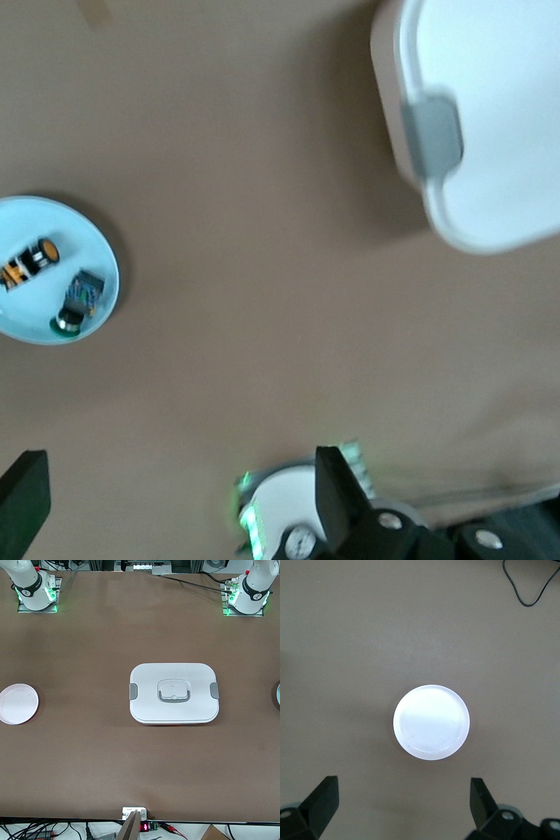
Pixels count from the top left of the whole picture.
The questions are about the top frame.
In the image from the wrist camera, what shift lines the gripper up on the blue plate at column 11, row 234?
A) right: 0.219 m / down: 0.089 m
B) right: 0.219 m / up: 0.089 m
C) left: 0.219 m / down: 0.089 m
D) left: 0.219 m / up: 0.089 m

D

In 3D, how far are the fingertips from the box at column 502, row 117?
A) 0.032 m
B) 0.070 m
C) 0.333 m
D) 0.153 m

C

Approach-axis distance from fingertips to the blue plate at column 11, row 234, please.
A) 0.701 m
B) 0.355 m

B

